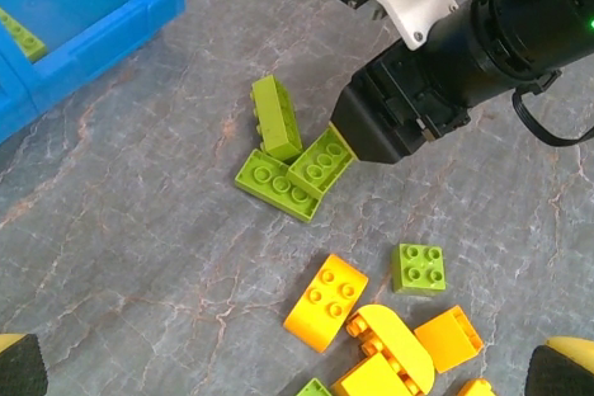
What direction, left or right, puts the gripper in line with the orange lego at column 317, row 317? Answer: Right, no doubt.
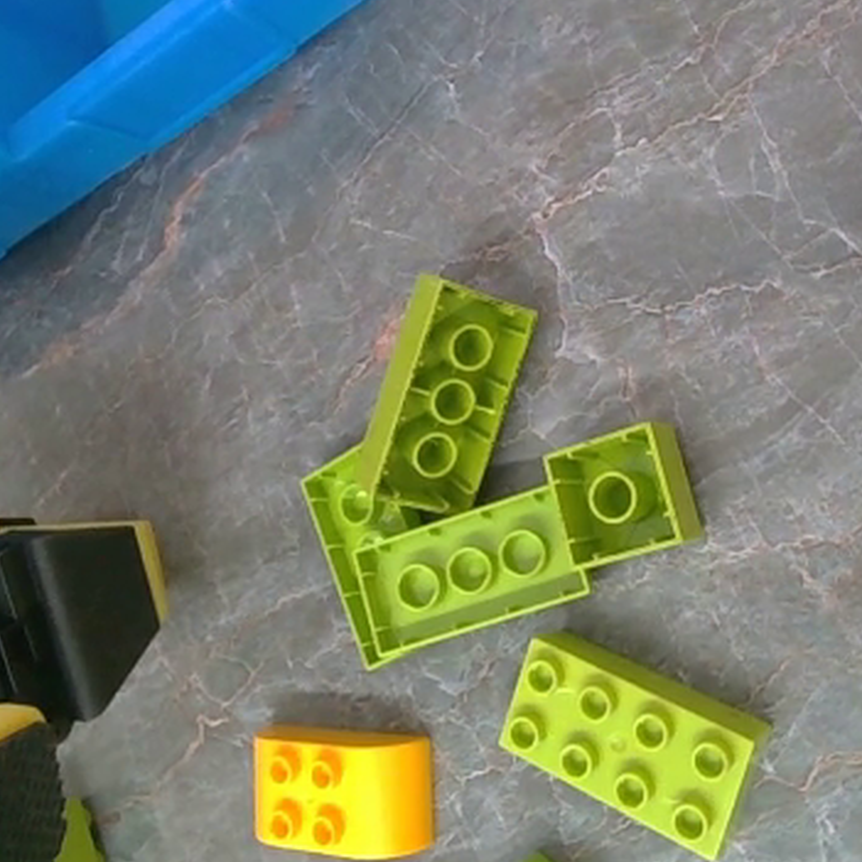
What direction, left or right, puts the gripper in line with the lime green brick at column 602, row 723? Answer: Right, no doubt.
